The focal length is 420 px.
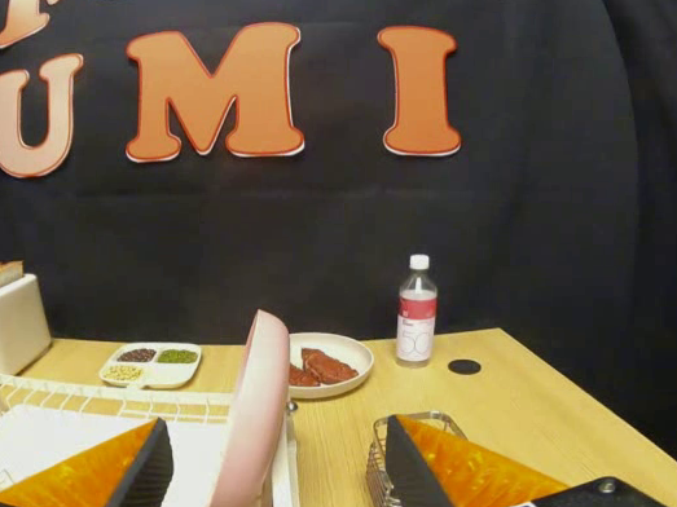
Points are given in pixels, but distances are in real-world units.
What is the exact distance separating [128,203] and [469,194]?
2.163 ft

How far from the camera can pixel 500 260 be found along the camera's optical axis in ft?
2.670

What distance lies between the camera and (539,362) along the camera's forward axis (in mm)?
609

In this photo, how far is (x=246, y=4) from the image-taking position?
2.269 feet

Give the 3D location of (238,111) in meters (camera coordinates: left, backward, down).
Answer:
(0.177, -0.729, -0.303)

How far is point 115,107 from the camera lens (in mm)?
708

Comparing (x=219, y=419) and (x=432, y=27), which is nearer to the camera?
(x=219, y=419)

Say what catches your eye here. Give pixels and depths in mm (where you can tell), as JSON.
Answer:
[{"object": "small dark disc", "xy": [464, 366], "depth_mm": 618}, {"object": "white wire dish rack", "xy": [42, 415]}, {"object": "bottle", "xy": [416, 312], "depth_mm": 611}, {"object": "pink plate", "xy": [251, 422]}, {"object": "small metal wire basket", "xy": [383, 501]}, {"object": "wooden table", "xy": [546, 415], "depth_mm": 447}]

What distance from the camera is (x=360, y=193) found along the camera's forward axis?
2.534 feet

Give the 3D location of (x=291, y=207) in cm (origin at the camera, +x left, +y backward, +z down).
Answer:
(8.4, -76.8, -9.7)

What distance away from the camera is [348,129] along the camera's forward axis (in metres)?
0.751

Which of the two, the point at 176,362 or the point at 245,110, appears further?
the point at 245,110

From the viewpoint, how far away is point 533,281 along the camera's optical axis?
821 mm

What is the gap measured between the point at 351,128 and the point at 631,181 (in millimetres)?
650

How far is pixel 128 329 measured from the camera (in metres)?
0.788

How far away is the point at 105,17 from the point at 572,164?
3.435 ft

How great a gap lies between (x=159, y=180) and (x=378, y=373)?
556mm
